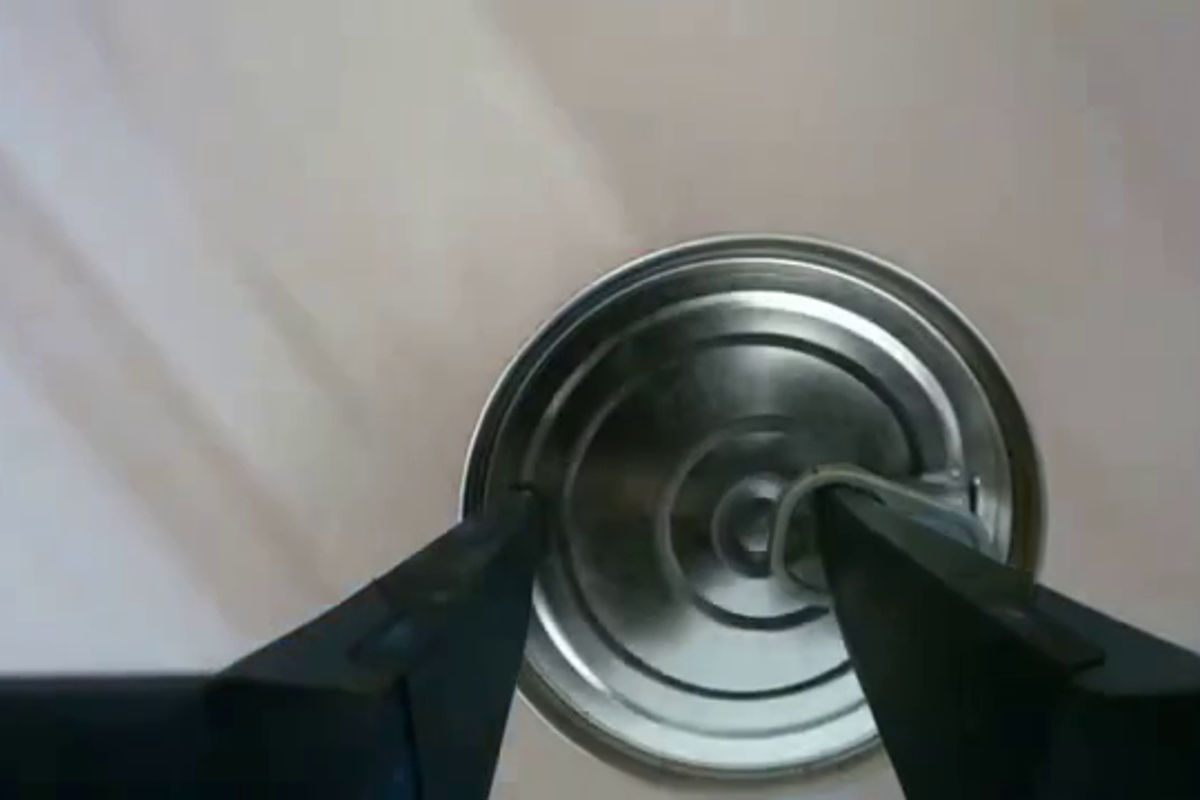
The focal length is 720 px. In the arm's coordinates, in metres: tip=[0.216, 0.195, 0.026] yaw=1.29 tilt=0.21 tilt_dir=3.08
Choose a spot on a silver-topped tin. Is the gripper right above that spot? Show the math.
Silver-topped tin: pixel (747, 501)
Where the gripper would land: (684, 459)
Gap right in the picture ~ 0.013 m
Gap up in the picture ~ -0.008 m
Picture right, in the arm's axes = (cos(yaw), sin(yaw)) = (cos(1.29), sin(1.29)) = (0.277, 0.961)
Picture up, in the arm's axes = (-sin(yaw), cos(yaw)) = (-0.961, 0.277)
Move = gap right * picture right + gap up * picture up = 0.013 * (0.277, 0.961) + (-0.008) * (-0.961, 0.277) = (0.011, 0.010) m
Target = tip + move = (0.216, 0.195) + (0.011, 0.010) = (0.227, 0.205) m
Length of the move = sqrt(0.011**2 + 0.010**2) = 0.015 m
Lined up (within 0.02 m)? 0.015 < 0.02, so yes
